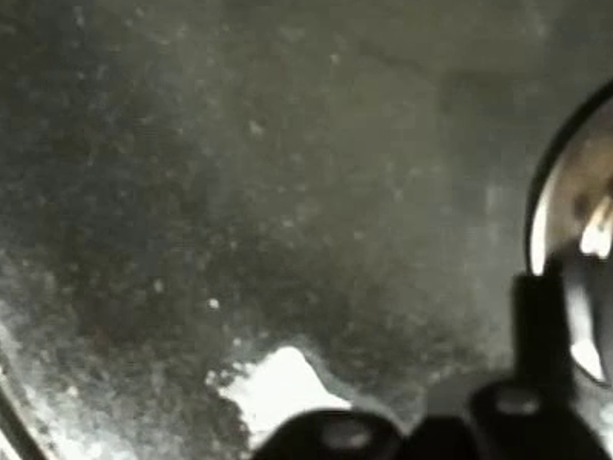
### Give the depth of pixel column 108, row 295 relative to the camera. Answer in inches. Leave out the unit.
8.7

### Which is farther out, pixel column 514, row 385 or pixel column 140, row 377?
pixel column 140, row 377

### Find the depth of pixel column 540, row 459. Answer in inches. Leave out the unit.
4.3

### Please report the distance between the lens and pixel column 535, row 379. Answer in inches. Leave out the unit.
5.1

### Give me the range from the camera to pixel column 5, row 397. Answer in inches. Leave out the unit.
8.5

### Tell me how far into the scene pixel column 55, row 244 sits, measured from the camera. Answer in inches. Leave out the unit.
8.5

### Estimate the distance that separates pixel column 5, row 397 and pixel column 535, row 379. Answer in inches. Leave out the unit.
4.7

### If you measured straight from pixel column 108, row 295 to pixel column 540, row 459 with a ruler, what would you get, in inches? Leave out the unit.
5.0

